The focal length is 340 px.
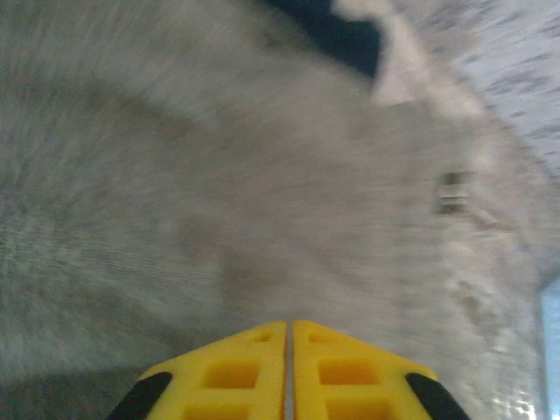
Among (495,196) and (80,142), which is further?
(495,196)

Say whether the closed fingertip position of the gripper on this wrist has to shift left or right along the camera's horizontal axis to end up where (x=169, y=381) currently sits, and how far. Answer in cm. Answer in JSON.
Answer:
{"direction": "left", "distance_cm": 2.2}

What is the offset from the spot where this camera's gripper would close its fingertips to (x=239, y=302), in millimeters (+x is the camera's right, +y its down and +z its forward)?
(-26, 15, 94)

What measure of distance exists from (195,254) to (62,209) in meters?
0.061

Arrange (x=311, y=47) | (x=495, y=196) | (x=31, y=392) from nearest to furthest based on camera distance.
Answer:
1. (x=31, y=392)
2. (x=311, y=47)
3. (x=495, y=196)

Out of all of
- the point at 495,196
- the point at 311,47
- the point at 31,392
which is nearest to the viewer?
the point at 31,392

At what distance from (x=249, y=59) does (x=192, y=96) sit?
0.043m

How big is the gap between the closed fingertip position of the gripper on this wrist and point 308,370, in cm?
2.9

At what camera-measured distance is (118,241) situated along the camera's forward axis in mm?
151

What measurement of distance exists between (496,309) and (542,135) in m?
0.216

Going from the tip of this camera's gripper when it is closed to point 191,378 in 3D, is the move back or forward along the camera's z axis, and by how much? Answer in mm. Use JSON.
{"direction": "back", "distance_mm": 31}

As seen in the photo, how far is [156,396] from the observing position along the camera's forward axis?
0.184 ft

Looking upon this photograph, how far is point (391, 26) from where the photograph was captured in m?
0.268

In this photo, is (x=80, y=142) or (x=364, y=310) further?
(x=364, y=310)

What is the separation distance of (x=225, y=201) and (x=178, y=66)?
7.1cm

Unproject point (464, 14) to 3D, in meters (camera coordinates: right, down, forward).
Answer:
(0.144, -0.157, 0.271)

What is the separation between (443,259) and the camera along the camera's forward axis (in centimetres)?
31.3

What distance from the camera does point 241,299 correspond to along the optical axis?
0.188m

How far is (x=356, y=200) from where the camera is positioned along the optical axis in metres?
0.243

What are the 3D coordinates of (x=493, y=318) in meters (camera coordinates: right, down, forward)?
(0.233, 0.120, 0.377)

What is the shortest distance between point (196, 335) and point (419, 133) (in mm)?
236

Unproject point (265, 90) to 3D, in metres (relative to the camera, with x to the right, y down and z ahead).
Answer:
(-0.011, -0.069, 0.197)

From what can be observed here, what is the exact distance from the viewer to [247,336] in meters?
0.079

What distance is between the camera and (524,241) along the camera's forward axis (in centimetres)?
42.9

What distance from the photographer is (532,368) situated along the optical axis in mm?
445

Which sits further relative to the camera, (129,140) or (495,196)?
(495,196)

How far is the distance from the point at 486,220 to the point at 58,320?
38.7 centimetres
